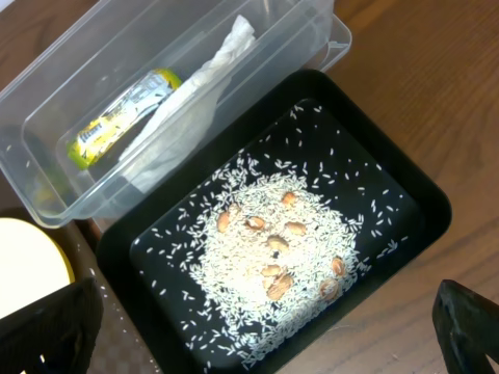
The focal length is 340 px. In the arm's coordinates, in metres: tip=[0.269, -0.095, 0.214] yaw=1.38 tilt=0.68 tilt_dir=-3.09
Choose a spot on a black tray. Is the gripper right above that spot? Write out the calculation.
Black tray: pixel (306, 113)
Going straight down, the gripper lands at: (309, 277)
Error right in the image ≈ 0.000 m
Error up in the image ≈ 0.159 m
Image right, in the arm's axes = (cos(yaw), sin(yaw)) = (cos(1.38), sin(1.38)) = (0.190, 0.982)
Image up, in the arm's axes = (-sin(yaw), cos(yaw)) = (-0.982, 0.190)
Move = error right · image right + error up · image up = 0.000 · (0.190, 0.982) + 0.159 · (-0.982, 0.190) = (-0.156, 0.030) m
Goal = tip + move = (0.269, -0.095) + (-0.156, 0.030) = (0.113, -0.065) m
Distance to move = √((-0.156)² + 0.030²) = 0.159 m
Lined up (within 0.02 m)? 0.159 ≥ 0.02, so no
